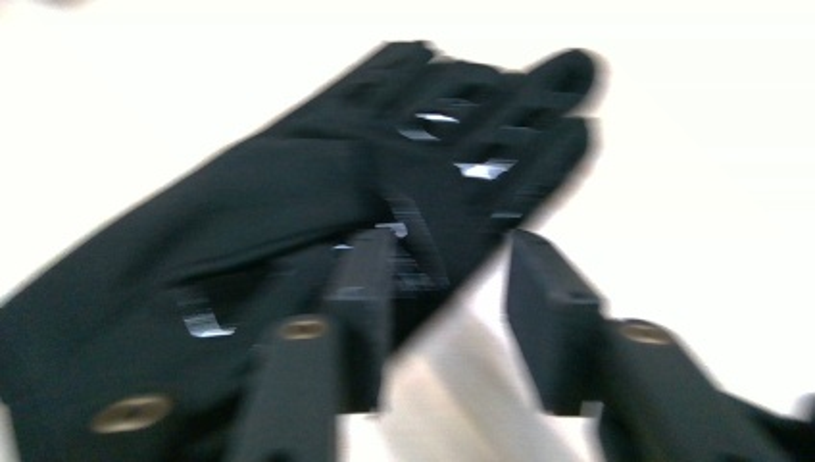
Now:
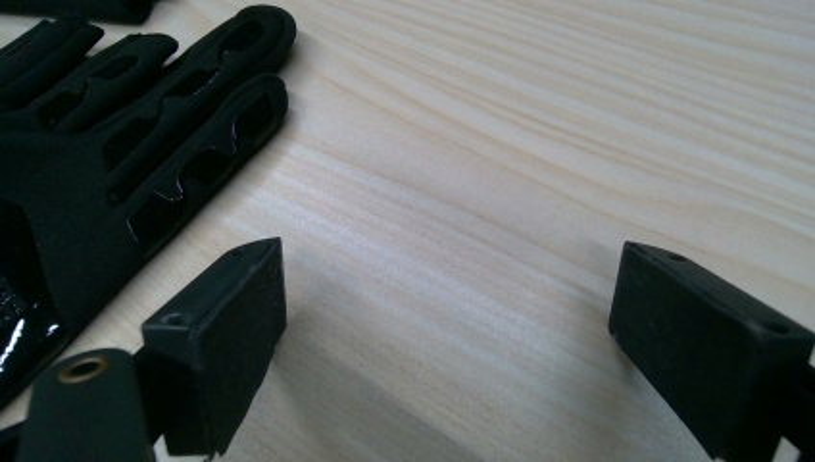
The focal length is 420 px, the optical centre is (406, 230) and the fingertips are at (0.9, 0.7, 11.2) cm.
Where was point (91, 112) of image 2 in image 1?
[447, 131]
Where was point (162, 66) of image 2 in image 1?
[494, 98]
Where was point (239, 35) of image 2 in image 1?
[552, 76]
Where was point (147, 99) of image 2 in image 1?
[487, 126]
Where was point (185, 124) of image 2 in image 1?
[519, 153]
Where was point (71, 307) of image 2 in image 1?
[451, 274]
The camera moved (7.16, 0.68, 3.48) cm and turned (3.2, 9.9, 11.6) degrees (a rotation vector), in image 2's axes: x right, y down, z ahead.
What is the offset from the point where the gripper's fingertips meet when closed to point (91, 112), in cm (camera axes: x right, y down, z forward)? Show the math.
In image 1: (447, 131)
Lens distortion: small
With the camera's turn undone = (447, 131) rotated by (-3.2, -9.9, -11.6) degrees = (356, 156)
Disparity in x = 356 - 91 = 265 px
Pixels from centre = 356 - 406 = -50 px
Depth = (focal length * move right - pixels from centre * move ahead) / disparity = (420 * 7.16 - (-50) * 3.48) / 265 = (3007.2 - (-174)) / 265 = 3181.2 / 265 = 12.0 cm
Right of the camera = (x - centre x) * depth / focal length = (91 - 406) * 12.0 / 420 = -9.0 cm
Down from the camera = (y - centre y) * depth / focal length = (112 - 230) * 12.0 / 420 = -3.4 cm
Offset = (right, down, depth) - fingertips = (-9.0, -3.4, 12.0) - (0.9, 0.7, 11.2) = (-9.9, -4.1, 0.8) cm
Would the fingertips close on that exact spot? no
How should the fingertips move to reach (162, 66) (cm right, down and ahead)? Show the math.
In image 1: (494, 98)
Lens distortion: small
With the camera's turn undone = (494, 98) rotated by (-3.2, -9.9, -11.6) degrees = (395, 118)
Disparity in x = 395 - 162 = 233 px
Pixels from centre = 395 - 406 = -11 px
Depth = (focal length * move right - pixels from centre * move ahead) / disparity = (420 * 7.16 - (-11) * 3.48) / 233 = (3007.2 - (-38.28)) / 233 = 3045.48 / 233 = 13.1 cm
Right of the camera = (x - centre x) * depth / focal length = (162 - 406) * 13.1 / 420 = -7.6 cm
Down from the camera = (y - centre y) * depth / focal length = (66 - 230) * 13.1 / 420 = -5.1 cm
Offset = (right, down, depth) - fingertips = (-7.6, -5.1, 13.1) - (0.9, 0.7, 11.2) = (-8.5, -5.8, 1.9) cm
Would the fingertips close on that exact spot? no
